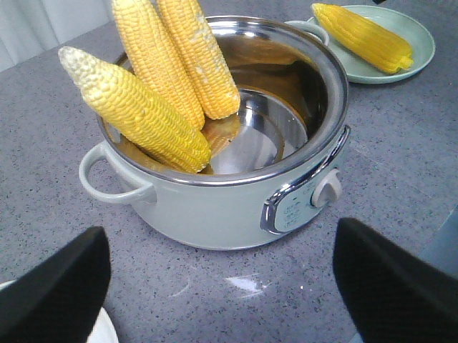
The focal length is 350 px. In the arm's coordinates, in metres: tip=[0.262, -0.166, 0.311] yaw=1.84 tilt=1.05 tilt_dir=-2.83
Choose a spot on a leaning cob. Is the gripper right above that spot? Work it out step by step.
Leaning cob: at (137, 110)
Spot straight below the gripper: below the picture
Gap right in the picture ≈ -0.069 m
Gap up in the picture ≈ 0.150 m
Picture right, in the arm's axes = (cos(yaw), sin(yaw)) = (cos(1.84), sin(1.84)) = (-0.266, 0.964)
Picture up, in the arm's axes = (-sin(yaw), cos(yaw)) = (-0.964, -0.266)
Move = gap right × picture right + gap up × picture up = -0.069 × (-0.266, 0.964) + 0.150 × (-0.964, -0.266) = (-0.126, -0.106) m
Target = tip + move = (0.262, -0.166) + (-0.126, -0.106) = (0.136, -0.272) m
Length of the move = √((-0.126)² + (-0.106)²) = 0.165 m
Lined up (within 0.02 m)? 0.165 ≥ 0.02, so no
